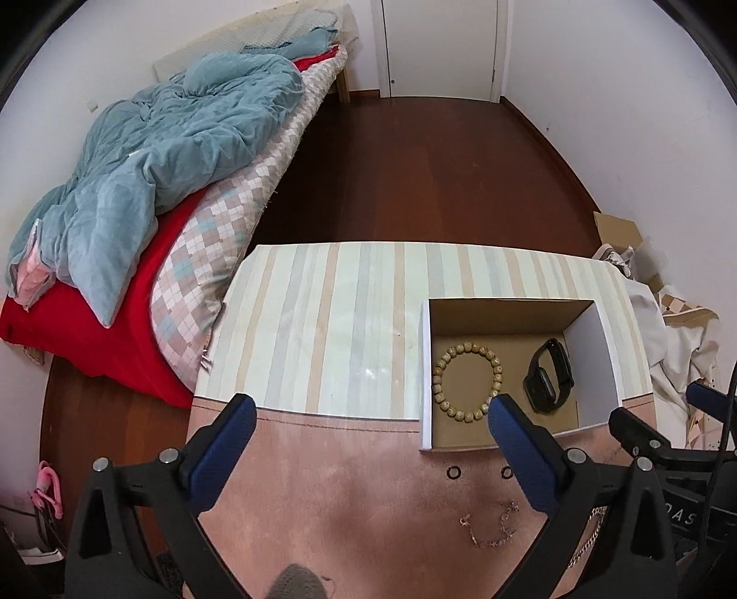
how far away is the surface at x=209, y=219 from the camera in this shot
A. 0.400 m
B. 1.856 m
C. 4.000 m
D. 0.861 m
A. 0.400 m
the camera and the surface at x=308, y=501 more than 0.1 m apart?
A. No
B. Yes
B. Yes
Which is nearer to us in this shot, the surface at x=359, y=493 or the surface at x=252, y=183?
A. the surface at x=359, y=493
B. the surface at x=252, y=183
A. the surface at x=359, y=493
